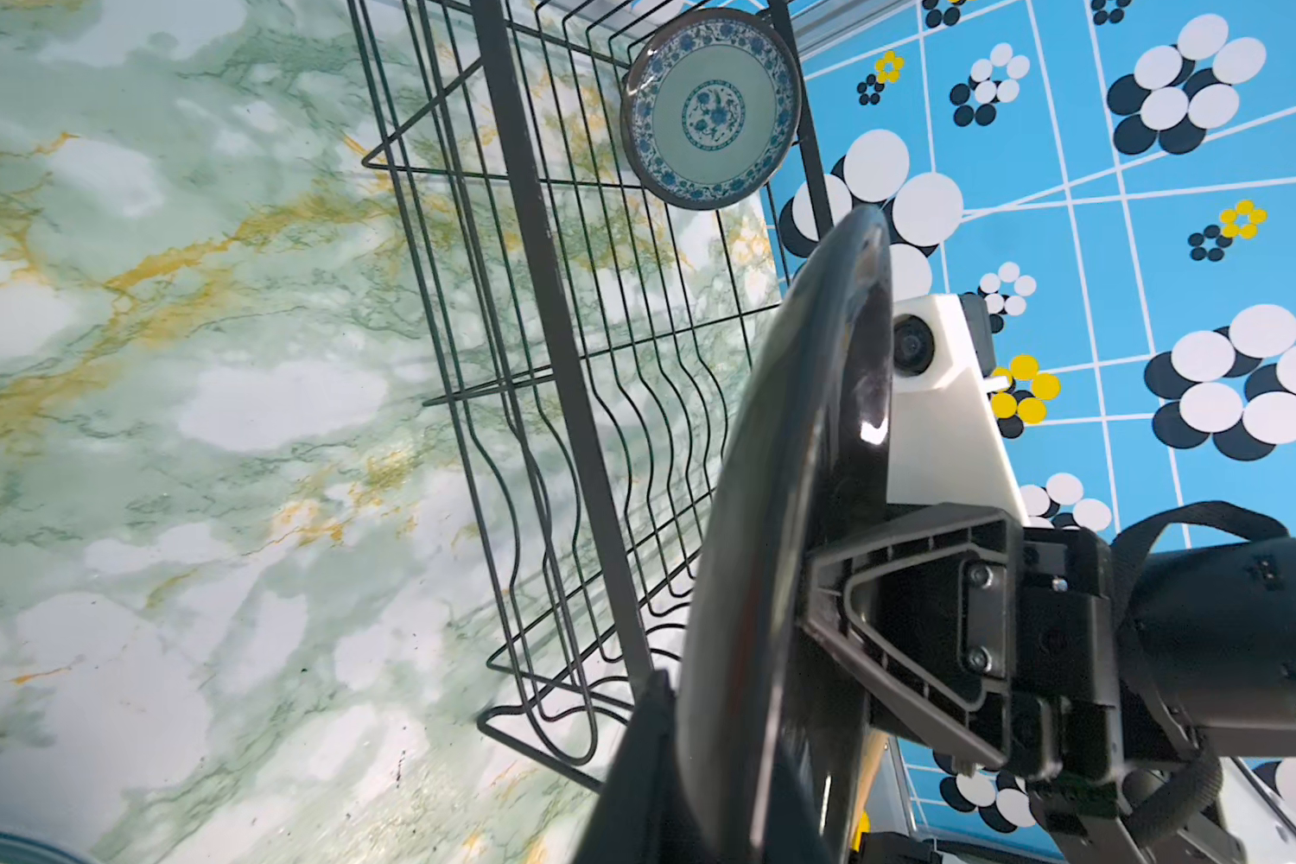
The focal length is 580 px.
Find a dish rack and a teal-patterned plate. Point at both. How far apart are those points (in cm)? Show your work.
Dish rack: at (595, 314), depth ≈ 45.7 cm
Teal-patterned plate: at (710, 98), depth ≈ 48.5 cm
Offset across the image ≈ 19.3 cm
Depth offset = 48.5 - 45.7 = 2.8 cm
Straight-line distance = √(offset across the image² + depth offset²) = √(19.3² + 2.8²) = 19.5 cm
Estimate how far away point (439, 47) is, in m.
0.37
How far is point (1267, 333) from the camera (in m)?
0.54
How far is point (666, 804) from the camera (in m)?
0.07
